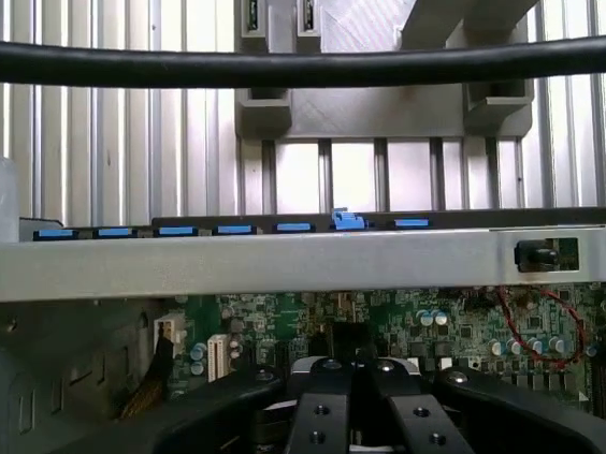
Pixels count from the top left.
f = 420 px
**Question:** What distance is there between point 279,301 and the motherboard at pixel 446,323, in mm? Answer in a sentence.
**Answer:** The distance of point 279,301 from the motherboard at pixel 446,323 is about 109 mm.

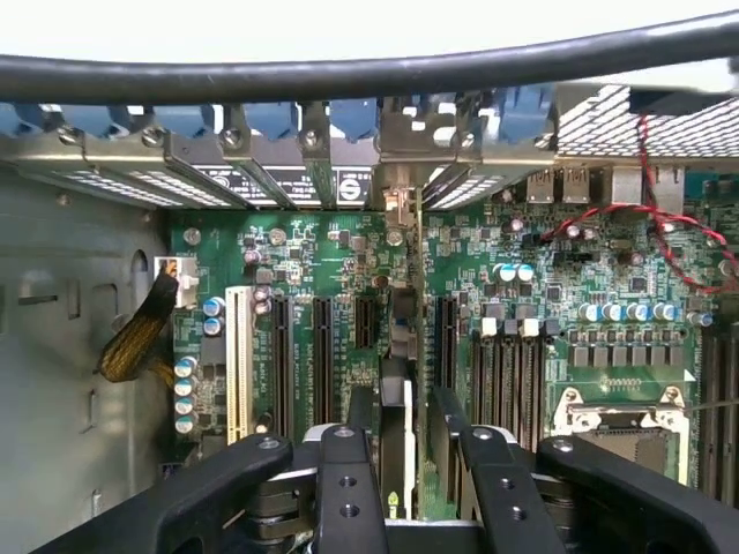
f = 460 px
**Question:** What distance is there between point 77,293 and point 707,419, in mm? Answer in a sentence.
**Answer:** The distance of point 77,293 from point 707,419 is about 303 mm.

